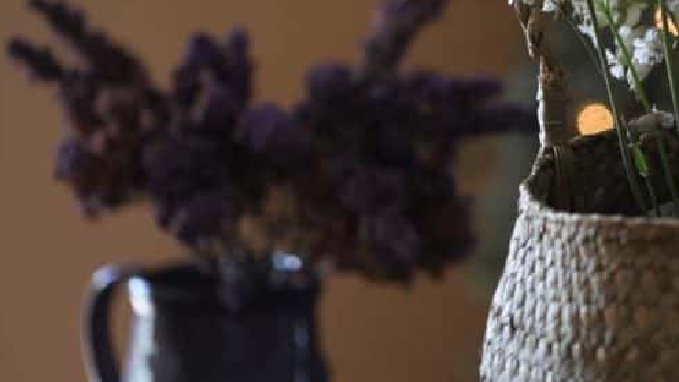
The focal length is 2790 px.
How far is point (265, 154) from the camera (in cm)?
127.8
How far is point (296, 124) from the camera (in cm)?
129.1
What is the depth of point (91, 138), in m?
1.294
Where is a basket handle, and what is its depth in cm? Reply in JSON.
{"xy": [549, 103], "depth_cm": 121.9}
